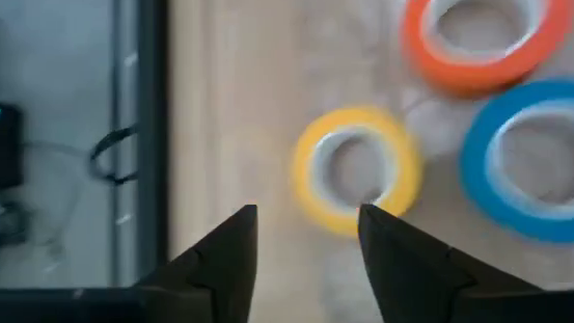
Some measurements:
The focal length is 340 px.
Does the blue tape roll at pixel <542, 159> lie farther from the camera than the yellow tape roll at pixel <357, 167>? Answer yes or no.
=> No.
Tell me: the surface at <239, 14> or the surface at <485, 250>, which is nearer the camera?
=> surface at <485, 250>
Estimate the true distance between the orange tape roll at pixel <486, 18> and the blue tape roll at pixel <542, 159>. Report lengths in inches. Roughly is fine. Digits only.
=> 3
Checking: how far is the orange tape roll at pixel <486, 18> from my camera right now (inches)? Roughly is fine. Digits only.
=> 6
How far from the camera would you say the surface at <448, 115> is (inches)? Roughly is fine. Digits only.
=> 6
